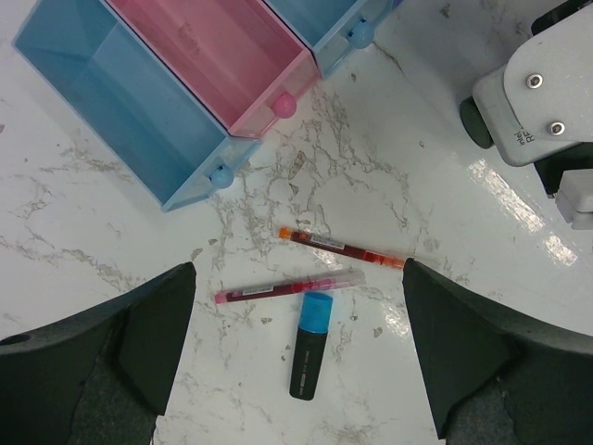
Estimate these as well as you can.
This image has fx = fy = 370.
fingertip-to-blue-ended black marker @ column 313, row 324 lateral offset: right: 1.2 cm
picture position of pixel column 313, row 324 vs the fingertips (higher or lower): lower
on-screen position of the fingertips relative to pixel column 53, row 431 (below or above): above
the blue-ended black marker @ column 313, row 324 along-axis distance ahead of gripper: 5.6 cm
